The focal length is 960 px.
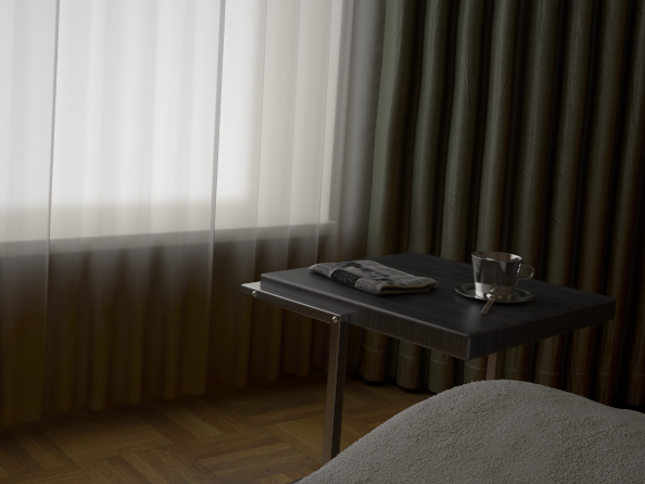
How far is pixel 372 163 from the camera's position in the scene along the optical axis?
288 centimetres

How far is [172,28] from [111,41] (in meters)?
0.19

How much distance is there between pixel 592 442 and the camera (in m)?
1.21

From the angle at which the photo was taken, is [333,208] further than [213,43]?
Yes

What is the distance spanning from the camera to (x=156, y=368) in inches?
102

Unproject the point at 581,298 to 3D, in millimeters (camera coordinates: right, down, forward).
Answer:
(510, 111, 1935)

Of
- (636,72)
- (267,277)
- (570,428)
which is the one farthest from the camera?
(636,72)

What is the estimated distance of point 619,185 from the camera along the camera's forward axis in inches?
108

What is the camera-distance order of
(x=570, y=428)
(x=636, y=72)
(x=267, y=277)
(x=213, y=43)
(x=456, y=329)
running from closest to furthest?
1. (x=570, y=428)
2. (x=456, y=329)
3. (x=267, y=277)
4. (x=213, y=43)
5. (x=636, y=72)

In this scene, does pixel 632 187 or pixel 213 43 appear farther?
pixel 632 187

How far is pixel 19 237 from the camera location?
2.23 meters

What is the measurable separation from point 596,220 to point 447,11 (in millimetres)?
720

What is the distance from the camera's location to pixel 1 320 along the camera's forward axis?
2.26m

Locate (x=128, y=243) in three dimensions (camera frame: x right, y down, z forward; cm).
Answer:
(-50, 0, 245)

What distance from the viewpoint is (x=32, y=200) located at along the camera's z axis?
2.25 meters

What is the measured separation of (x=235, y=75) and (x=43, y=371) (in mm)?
914

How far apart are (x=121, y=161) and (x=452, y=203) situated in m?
0.95

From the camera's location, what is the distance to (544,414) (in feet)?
4.23

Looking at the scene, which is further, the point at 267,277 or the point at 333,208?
the point at 333,208

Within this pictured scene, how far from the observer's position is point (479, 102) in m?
2.76

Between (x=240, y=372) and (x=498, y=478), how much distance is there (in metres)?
1.60

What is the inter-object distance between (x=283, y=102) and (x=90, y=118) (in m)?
0.56

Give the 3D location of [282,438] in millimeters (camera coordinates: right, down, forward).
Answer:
(-102, 499, 2468)
